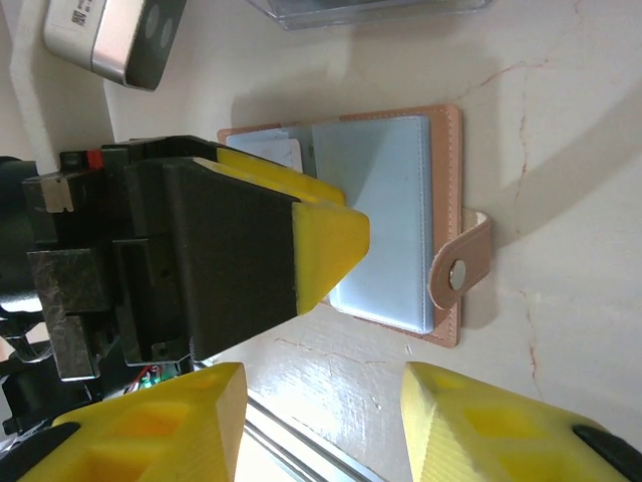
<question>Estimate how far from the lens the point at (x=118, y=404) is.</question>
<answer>7.0 cm</answer>
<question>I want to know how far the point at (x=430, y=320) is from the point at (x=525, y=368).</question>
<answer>4.1 cm</answer>
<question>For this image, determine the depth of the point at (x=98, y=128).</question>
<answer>14.0 cm</answer>
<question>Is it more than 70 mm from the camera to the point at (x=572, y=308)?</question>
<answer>yes</answer>
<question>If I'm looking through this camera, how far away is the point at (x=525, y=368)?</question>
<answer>15.8 cm</answer>
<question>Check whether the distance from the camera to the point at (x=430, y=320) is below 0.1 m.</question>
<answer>no</answer>
